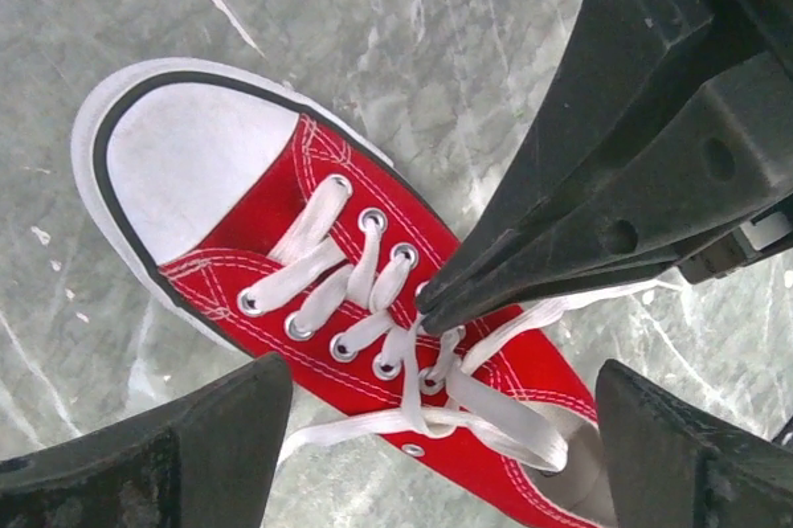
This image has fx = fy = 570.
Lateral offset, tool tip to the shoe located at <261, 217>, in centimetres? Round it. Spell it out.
left: six centimetres
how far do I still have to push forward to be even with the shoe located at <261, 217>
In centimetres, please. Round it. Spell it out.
five centimetres
